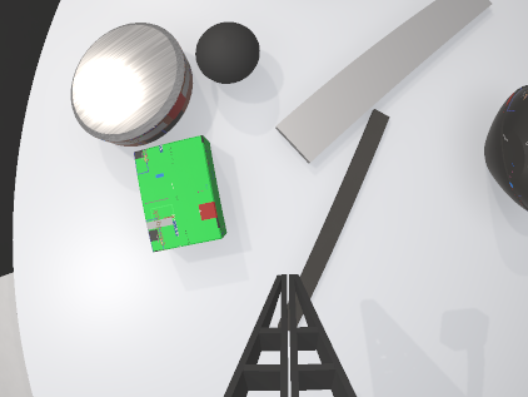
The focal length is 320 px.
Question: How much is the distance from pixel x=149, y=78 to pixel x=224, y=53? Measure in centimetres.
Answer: 5.0

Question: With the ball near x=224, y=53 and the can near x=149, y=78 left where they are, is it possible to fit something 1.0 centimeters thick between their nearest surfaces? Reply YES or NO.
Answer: NO.

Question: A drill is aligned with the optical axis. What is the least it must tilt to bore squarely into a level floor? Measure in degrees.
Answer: 1

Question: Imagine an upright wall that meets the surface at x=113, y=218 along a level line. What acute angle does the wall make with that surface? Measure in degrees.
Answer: 90

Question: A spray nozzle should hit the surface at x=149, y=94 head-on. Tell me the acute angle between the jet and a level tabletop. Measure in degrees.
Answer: 90

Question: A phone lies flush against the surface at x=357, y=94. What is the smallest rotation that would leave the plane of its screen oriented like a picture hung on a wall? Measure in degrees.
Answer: 90

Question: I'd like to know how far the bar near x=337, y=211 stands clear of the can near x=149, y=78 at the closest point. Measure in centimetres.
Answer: 12.2

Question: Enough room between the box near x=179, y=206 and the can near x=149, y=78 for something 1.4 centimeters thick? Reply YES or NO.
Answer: NO.

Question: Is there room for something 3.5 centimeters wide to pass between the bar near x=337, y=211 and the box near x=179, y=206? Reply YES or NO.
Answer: YES.

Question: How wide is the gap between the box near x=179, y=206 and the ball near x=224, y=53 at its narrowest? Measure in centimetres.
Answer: 3.8

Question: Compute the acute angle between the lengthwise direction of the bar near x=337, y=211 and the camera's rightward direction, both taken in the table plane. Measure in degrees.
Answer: 66

